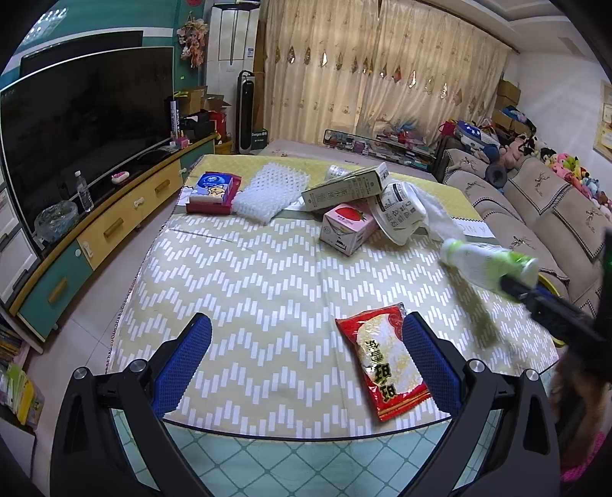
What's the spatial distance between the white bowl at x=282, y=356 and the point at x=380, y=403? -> no white bowl visible
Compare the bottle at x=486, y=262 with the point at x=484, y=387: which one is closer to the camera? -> the point at x=484, y=387
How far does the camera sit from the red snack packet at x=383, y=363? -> ~18.5 cm
